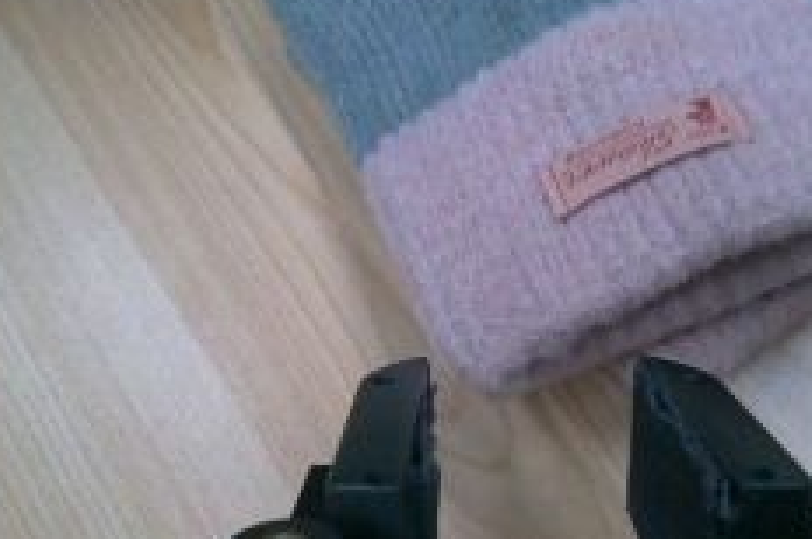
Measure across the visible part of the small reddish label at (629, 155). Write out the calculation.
Actual size: about 3.1 cm
Endpoints: (548, 191), (738, 109)
Apparent size = sqrt((738 - 548)^2 + (191 - 109)^2) = 207 px
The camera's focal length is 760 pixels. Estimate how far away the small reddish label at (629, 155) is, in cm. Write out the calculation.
Depth = focal length * actual size / apparent size = 760 * 3.1 / 207 = 11.4 cm
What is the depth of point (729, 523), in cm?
7.1
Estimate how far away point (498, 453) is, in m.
0.144
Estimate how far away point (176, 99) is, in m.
0.173
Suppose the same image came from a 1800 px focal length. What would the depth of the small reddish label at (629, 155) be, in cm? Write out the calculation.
Depth = focal length * actual size / apparent size = 1800 * 3.1 / 207 = 27.0 cm
